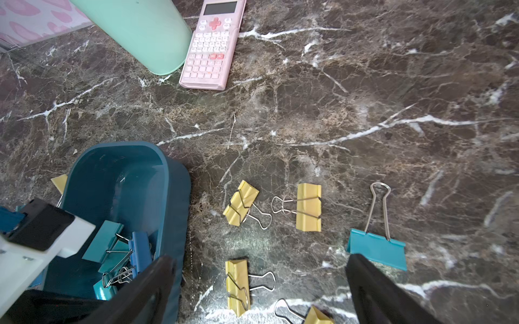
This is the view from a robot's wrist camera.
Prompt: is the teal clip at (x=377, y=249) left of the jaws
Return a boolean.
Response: false

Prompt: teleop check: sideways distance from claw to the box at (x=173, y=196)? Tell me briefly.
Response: Probably 100 mm left.

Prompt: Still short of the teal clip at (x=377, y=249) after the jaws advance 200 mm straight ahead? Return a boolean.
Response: false

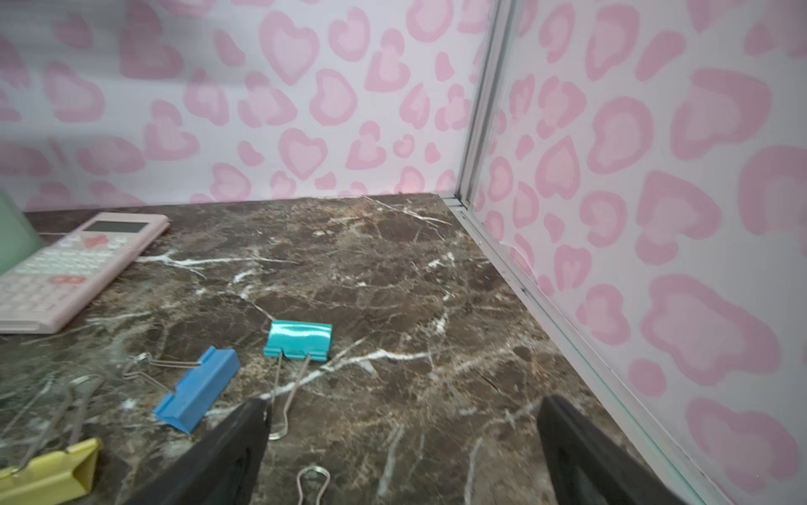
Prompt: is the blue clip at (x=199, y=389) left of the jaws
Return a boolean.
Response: true

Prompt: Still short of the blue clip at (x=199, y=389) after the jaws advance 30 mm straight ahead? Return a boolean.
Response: true

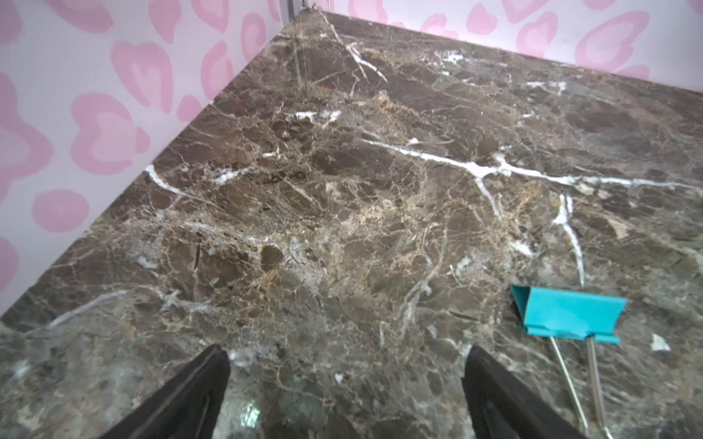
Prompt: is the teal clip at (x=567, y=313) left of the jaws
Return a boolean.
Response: false

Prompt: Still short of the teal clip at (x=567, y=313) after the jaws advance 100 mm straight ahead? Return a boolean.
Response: false

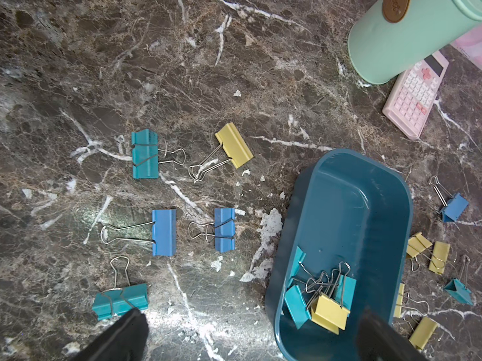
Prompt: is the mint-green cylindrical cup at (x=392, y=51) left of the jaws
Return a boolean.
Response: false

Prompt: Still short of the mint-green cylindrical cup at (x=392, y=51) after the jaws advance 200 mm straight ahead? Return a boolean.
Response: true

